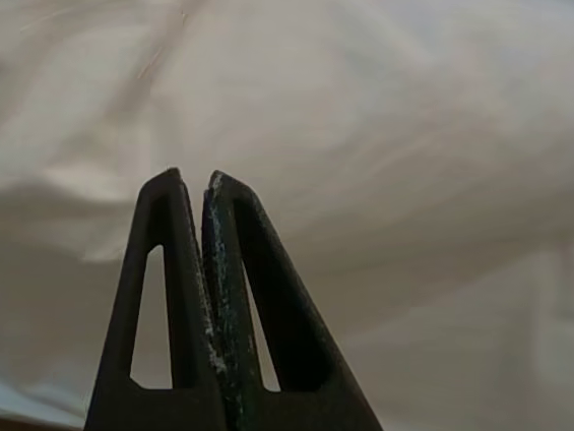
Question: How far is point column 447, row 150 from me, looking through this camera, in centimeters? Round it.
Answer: Roughly 31 centimeters from the viewpoint.

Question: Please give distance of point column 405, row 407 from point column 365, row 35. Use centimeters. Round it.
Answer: Roughly 28 centimeters in a straight line.

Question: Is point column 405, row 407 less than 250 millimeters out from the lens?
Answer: No.

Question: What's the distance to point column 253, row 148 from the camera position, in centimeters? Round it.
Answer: Estimated at 28 centimeters.

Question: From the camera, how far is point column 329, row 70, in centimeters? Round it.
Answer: The depth is 30 centimeters.

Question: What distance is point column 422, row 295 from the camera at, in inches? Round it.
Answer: Approximately 17 inches.

